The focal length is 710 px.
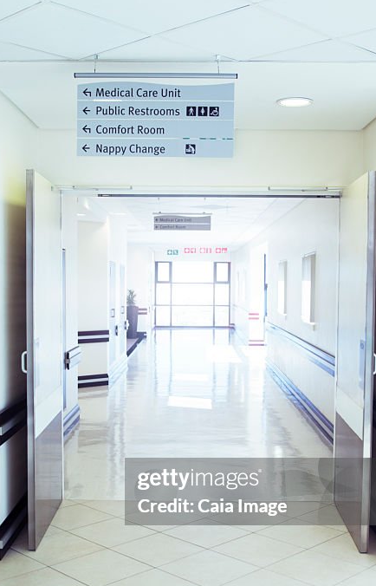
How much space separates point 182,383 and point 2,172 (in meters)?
7.91

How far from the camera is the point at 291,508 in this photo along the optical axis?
5.44m

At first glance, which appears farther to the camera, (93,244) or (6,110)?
(93,244)

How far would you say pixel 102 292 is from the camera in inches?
460

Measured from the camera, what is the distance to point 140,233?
18.0 meters

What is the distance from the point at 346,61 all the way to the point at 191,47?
0.88m

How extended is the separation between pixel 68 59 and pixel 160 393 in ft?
25.2

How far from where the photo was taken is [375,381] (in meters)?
5.07

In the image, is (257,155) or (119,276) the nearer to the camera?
(257,155)

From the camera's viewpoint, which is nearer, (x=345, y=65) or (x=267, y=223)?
(x=345, y=65)

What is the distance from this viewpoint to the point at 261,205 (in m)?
11.3

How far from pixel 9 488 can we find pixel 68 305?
451cm

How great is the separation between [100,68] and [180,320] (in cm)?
2580

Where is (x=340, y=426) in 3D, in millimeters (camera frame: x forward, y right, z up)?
(5395, 1178, -1030)

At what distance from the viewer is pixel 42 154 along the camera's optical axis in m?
5.51

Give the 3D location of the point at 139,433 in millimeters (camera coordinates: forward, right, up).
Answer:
(8023, -550, -1608)

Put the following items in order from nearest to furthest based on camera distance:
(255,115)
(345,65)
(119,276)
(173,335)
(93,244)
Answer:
(345,65) < (255,115) < (93,244) < (119,276) < (173,335)

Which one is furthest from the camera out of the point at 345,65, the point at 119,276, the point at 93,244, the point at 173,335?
the point at 173,335

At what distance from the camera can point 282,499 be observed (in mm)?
5659

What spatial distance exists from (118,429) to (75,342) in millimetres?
1739

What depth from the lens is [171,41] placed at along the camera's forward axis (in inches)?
146

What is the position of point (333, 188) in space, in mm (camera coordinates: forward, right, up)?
(5403, 1100, 783)

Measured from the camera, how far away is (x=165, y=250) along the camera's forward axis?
23.4 m
